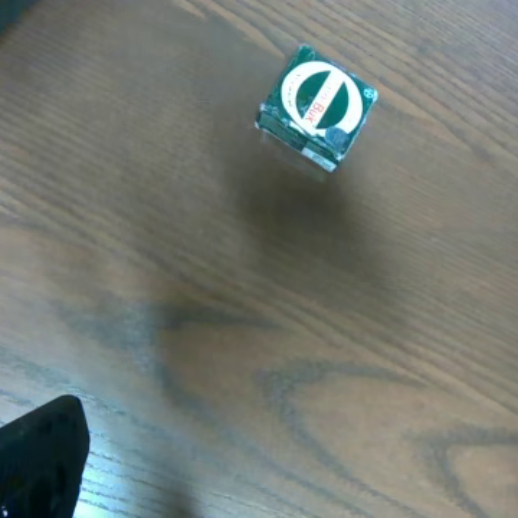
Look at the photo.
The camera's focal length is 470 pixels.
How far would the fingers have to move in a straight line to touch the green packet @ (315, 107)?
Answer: Approx. 243 millimeters.
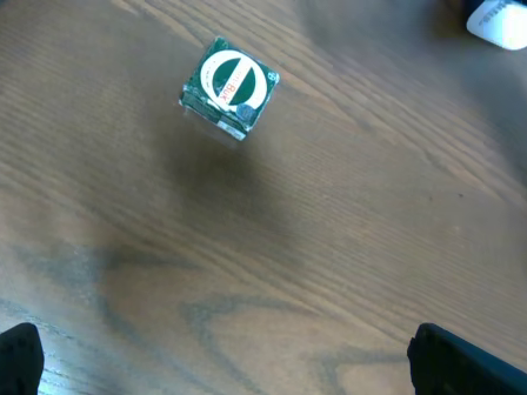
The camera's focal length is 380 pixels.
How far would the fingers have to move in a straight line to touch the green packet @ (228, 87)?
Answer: Approx. 244 millimeters.
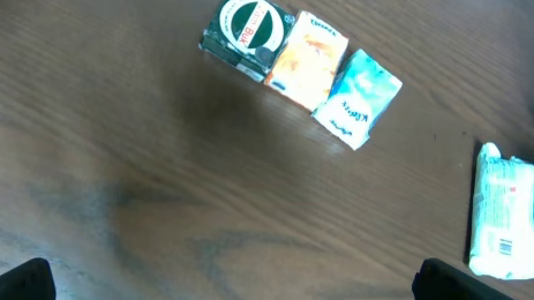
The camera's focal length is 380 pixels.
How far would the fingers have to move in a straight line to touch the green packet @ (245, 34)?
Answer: Approx. 246 millimeters.
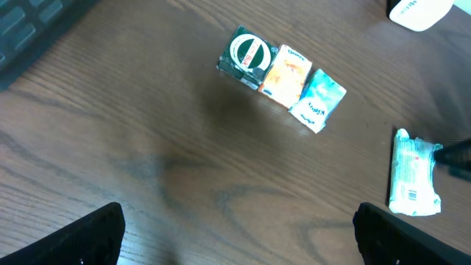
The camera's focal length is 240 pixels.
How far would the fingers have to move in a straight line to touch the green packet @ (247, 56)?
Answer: Approx. 249 millimeters.
